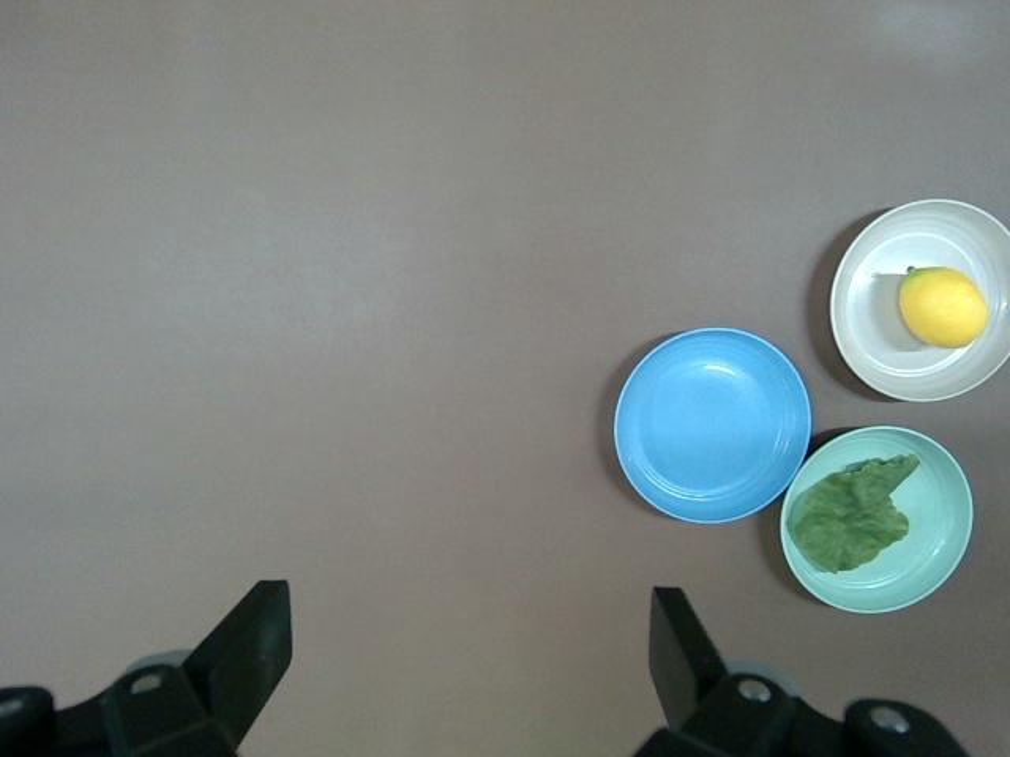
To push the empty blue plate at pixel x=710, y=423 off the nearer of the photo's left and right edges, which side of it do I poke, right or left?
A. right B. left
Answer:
B.
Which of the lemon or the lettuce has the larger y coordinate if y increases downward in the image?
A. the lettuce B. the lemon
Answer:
A.
